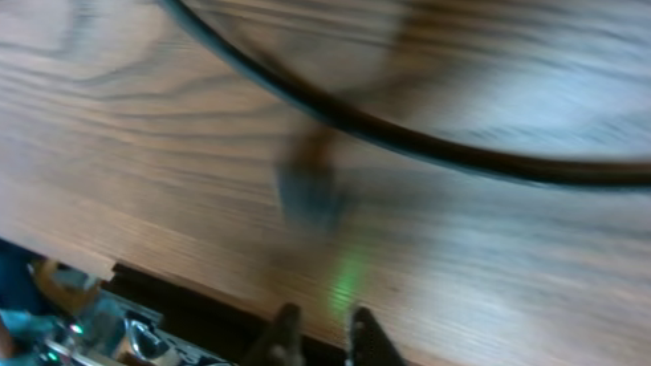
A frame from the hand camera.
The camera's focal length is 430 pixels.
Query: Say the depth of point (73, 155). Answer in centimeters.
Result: That's 18.8 cm.
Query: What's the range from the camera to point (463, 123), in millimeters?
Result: About 92 mm.
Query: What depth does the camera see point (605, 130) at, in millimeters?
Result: Around 80 mm.
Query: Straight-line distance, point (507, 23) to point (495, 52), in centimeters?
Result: It comes to 0.6 cm.
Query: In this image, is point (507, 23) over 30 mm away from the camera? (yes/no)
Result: yes
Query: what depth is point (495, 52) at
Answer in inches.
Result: Close to 3.0 in.
